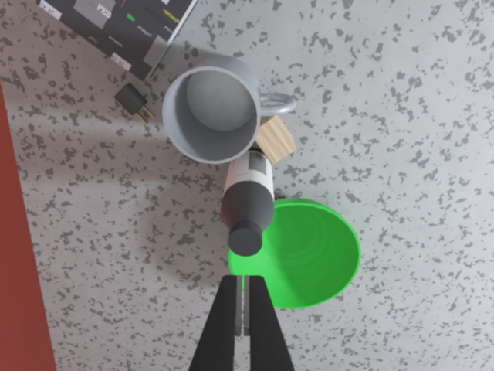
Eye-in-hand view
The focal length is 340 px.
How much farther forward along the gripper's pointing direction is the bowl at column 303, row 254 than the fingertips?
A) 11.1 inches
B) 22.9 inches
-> A) 11.1 inches
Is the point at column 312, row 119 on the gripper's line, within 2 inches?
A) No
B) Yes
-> A) No
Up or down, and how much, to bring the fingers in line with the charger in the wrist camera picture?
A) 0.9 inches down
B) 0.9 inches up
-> B) 0.9 inches up
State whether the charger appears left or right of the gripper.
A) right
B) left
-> B) left
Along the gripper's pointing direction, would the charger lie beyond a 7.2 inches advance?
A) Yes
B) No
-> A) Yes
